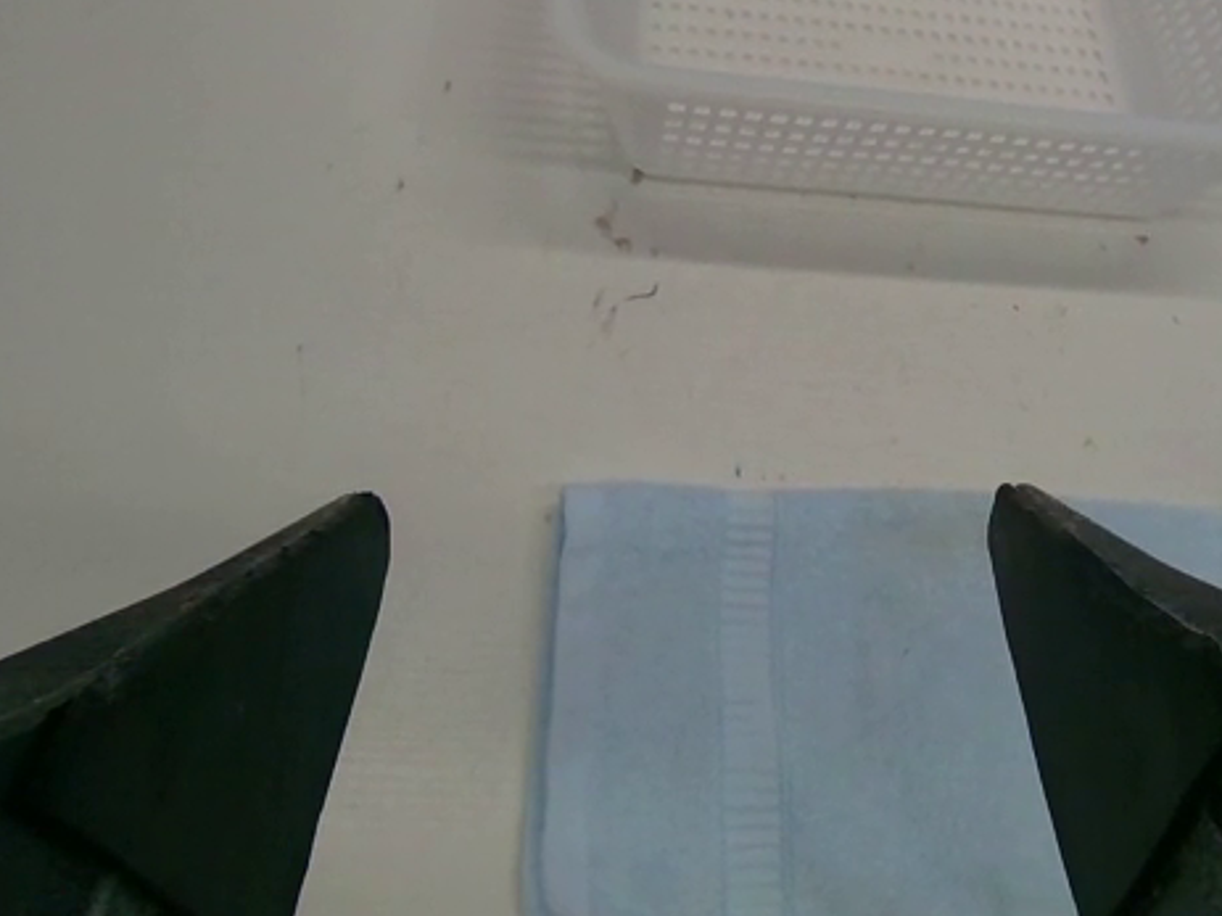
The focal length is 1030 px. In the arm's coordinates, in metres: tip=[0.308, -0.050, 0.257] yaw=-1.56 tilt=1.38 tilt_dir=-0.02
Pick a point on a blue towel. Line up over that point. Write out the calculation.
Blue towel: at (787, 766)
Going straight down, the gripper lands at: (612, 755)
Error right in the image: about 0.061 m
Error up in the image: about -0.003 m
Image right, in the arm's axes = (cos(yaw), sin(yaw)) = (cos(-1.56), sin(-1.56)) = (0.011, -1.000)
Image up, in the arm's axes = (-sin(yaw), cos(yaw)) = (1.000, 0.011)
Move = error right * image right + error up * image up = 0.061 * (0.011, -1.000) + (-0.003) * (1.000, 0.011) = (-0.002, -0.061) m
New position = tip + move = (0.308, -0.050) + (-0.002, -0.061) = (0.306, -0.111) m
Distance to move = sqrt((-0.002)^2 + (-0.061)^2) = 0.061 m
Already lined up (within 0.02 m)? 0.061 >= 0.02, so no
